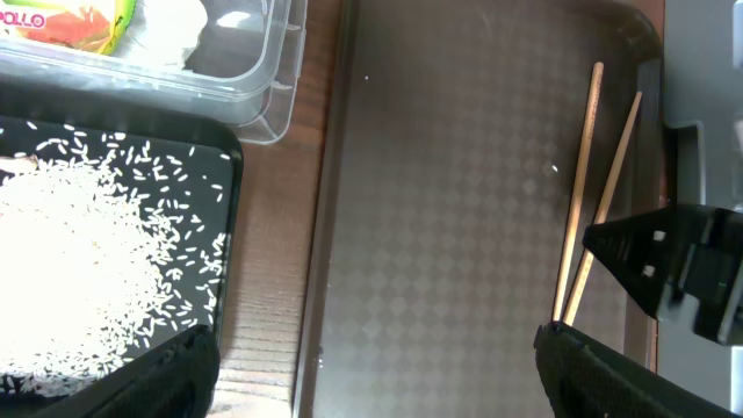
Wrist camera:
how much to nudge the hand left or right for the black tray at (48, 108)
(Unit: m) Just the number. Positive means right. -0.199
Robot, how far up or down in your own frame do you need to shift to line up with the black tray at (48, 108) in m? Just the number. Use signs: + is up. +0.027
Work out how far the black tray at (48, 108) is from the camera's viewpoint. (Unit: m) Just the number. 0.228
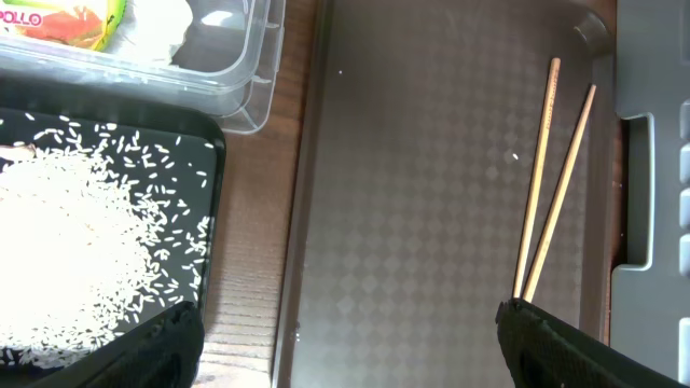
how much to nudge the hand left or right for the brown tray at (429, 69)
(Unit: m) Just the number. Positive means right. +0.073
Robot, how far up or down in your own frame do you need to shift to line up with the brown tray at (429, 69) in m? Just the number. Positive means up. +0.035
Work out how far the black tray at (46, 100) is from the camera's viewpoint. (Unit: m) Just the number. 0.228
